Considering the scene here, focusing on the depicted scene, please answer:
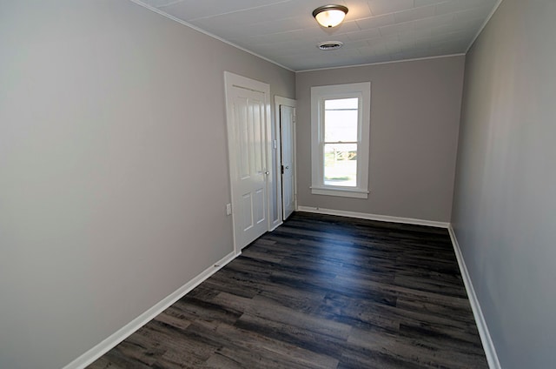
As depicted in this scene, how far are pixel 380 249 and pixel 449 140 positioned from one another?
1929 millimetres

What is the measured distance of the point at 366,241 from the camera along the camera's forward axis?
3.99 metres

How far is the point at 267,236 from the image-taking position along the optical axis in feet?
14.0

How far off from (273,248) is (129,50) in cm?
267

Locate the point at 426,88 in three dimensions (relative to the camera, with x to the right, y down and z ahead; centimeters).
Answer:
(214, -138, 424)

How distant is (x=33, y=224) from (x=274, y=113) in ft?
10.7

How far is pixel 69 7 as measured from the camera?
177 cm

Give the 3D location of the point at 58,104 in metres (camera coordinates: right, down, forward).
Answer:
(-1.29, -0.47, 1.74)

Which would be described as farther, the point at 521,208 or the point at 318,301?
the point at 318,301

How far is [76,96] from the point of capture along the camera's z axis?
183 centimetres

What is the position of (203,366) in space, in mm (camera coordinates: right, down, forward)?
(-494, 1210, 1967)

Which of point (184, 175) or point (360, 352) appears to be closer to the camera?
point (360, 352)

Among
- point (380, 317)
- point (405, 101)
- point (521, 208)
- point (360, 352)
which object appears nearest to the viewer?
point (521, 208)

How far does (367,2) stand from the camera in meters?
2.26

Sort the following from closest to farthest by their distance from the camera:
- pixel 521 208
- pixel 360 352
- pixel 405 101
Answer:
pixel 521 208, pixel 360 352, pixel 405 101

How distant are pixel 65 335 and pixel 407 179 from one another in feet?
14.6

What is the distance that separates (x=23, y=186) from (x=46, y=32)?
873 millimetres

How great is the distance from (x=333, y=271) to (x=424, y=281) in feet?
2.95

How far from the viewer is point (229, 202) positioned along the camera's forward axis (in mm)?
3451

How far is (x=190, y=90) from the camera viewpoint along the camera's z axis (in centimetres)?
274

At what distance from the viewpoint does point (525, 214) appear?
156 cm

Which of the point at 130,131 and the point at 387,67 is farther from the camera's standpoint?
the point at 387,67

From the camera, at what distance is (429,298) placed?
8.79ft
